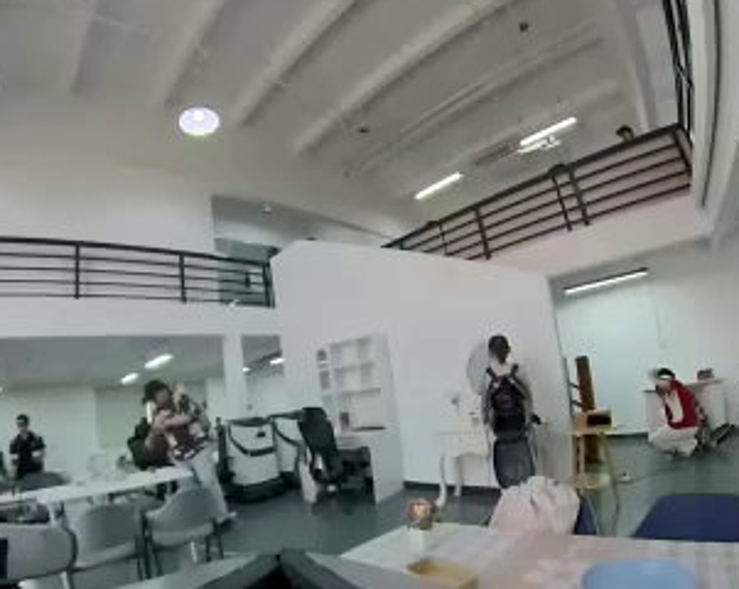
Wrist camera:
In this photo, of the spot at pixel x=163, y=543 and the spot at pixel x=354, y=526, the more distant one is the spot at pixel x=354, y=526.
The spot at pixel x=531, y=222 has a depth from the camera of 5.2 m.
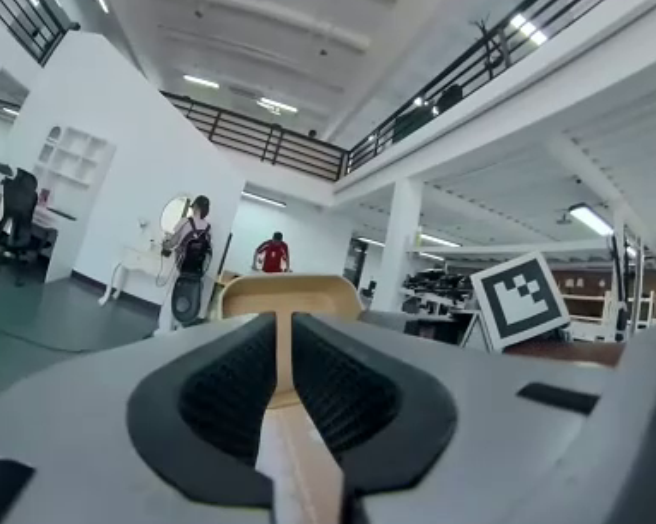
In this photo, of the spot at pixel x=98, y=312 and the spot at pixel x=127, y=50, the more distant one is the spot at pixel x=127, y=50.
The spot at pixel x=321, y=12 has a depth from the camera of 3.8 m.
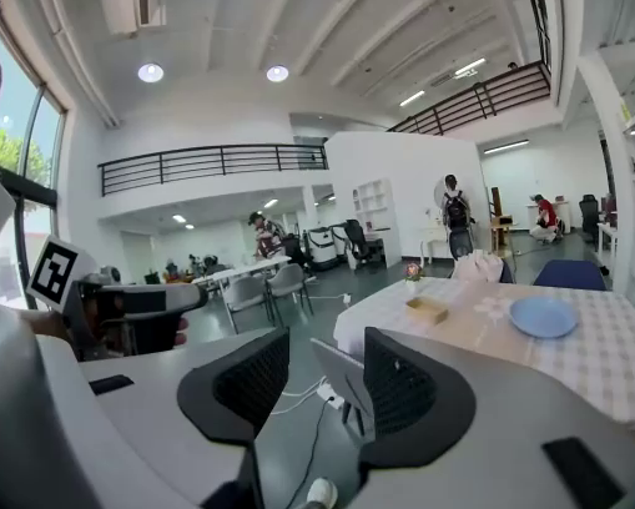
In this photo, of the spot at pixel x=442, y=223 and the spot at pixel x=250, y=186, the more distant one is the spot at pixel x=250, y=186.
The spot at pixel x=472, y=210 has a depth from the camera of 2.5 m.
